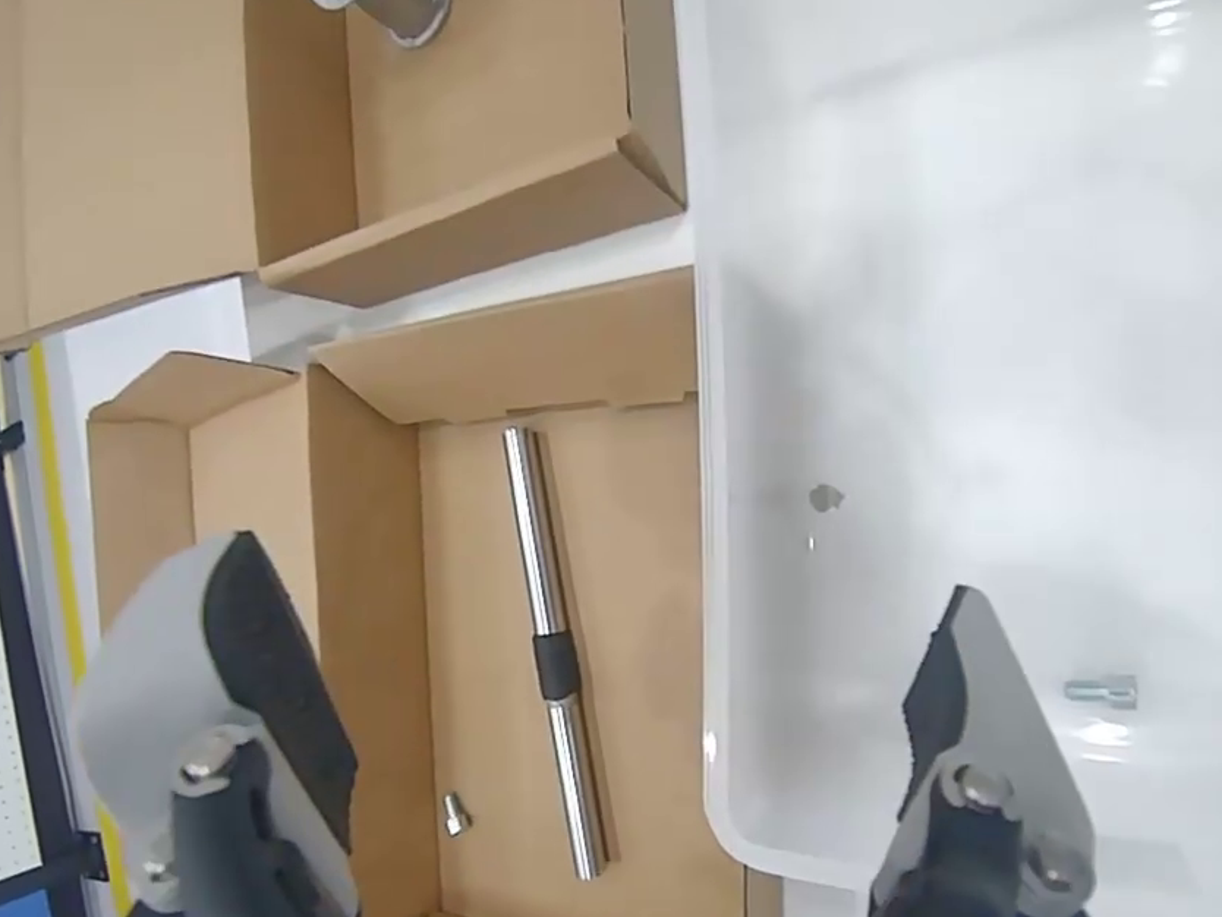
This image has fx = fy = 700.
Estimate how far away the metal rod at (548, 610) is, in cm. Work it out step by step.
True size ≈ 23.3 cm
Endpoints: (521, 428), (589, 880)
Size in the image = √((589 − 521)² + (880 − 428)²) = 457 px
Depth = focal length × true size / size in the image = 700 × 23.3 / 457 = 35.7 cm
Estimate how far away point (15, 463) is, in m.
1.84
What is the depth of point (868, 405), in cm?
27.7
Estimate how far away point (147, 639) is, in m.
0.09
